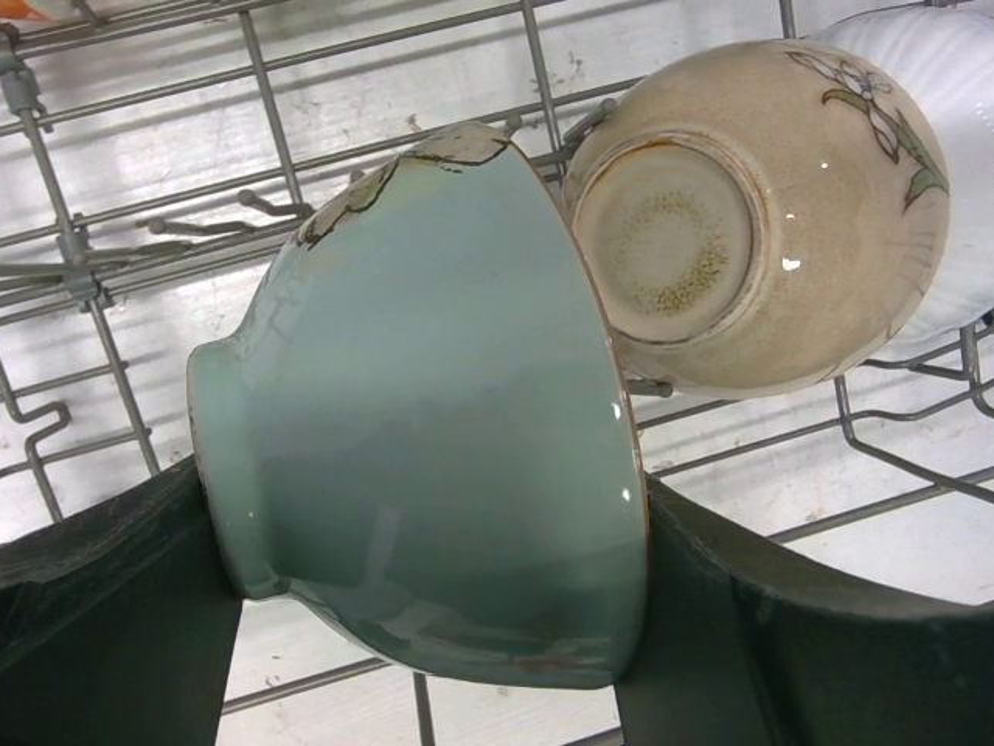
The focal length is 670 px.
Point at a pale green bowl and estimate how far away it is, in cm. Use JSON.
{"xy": [415, 439], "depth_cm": 9.7}
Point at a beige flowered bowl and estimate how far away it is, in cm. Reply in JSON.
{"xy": [758, 182], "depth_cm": 16.8}
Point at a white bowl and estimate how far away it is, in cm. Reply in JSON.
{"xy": [987, 84], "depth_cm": 19.1}
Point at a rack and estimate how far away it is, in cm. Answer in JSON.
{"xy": [86, 264], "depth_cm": 25.7}
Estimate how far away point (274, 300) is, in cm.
11.6
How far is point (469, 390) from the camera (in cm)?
9.5
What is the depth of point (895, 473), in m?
0.369
